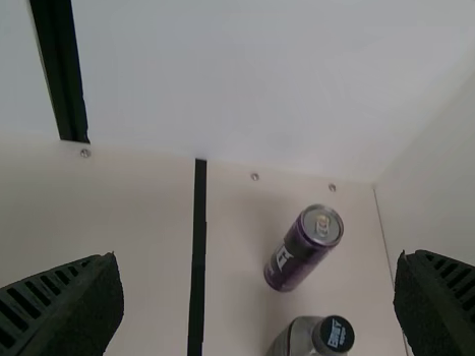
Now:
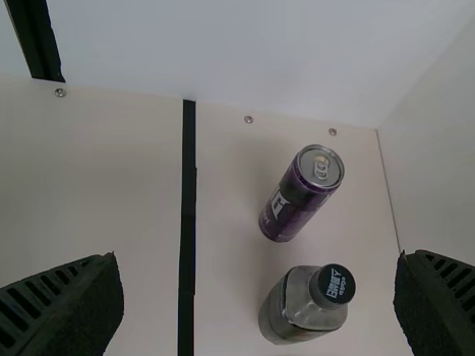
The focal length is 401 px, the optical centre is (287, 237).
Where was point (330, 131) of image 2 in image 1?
[329, 187]
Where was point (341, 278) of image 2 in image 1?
[341, 328]
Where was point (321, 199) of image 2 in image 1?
[323, 254]
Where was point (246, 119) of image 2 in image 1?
[253, 176]
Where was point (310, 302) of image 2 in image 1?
[313, 350]
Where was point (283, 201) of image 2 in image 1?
[287, 255]
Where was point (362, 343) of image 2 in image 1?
out of view
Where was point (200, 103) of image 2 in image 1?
[211, 162]
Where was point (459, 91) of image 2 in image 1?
[447, 155]
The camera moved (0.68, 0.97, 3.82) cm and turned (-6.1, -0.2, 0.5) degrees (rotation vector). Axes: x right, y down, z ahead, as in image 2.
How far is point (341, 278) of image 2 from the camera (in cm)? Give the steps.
Same point in image 1: (341, 328)
Lens distortion: small
With the camera's turn undone = (341, 328) rotated by (6.1, 0.2, -0.5) degrees = (342, 284)
Disparity in y = 284 − 278 = 6 px, too small to triangulate
Depth ≈ 36.5 cm
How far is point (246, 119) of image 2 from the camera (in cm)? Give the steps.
Same point in image 1: (253, 176)
Lens distortion: small
With the camera's turn undone = (253, 176) rotated by (6.1, 0.2, -0.5) degrees = (253, 132)
Disparity in y = 132 − 119 = 13 px
Pixels from centre = 132 − 237 = -105 px
Depth = (focal length × move down − pixels from centre × move ahead) ÷ disparity = (401 × 0.97 − (-105) × 3.82) ÷ 13 = (388.97 − (-401.1)) ÷ 13 = 790.07 ÷ 13 = 60.8 cm
